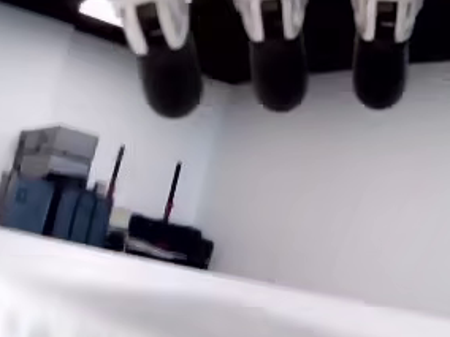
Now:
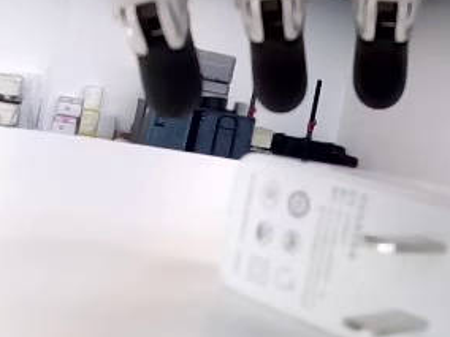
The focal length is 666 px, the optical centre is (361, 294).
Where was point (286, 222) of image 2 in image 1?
out of view
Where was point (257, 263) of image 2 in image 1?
out of view
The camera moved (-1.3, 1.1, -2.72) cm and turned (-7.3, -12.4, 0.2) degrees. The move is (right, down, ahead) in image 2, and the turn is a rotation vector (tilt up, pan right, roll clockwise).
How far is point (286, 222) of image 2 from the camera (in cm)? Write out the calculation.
In image 1: out of view, so can't triangulate
Depth ≈ 11.2 cm
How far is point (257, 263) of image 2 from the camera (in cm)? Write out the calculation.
In image 1: out of view, so can't triangulate
Depth ≈ 11.7 cm
